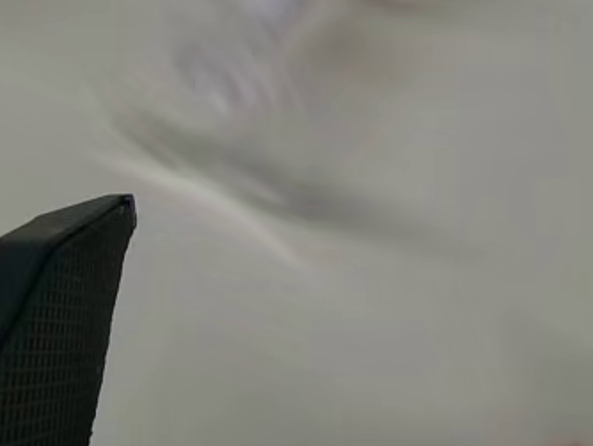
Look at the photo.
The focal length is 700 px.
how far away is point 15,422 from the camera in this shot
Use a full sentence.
Point 15,422 lies at roughly 7 cm from the camera.
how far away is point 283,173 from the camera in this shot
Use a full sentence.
Point 283,173 lies at roughly 20 cm from the camera.
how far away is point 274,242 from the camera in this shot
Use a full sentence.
Point 274,242 lies at roughly 19 cm from the camera.
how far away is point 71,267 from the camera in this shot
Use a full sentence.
Point 71,267 lies at roughly 8 cm from the camera.
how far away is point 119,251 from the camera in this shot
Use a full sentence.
Point 119,251 lies at roughly 10 cm from the camera.
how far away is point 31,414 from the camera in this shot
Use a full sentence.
Point 31,414 lies at roughly 7 cm from the camera.
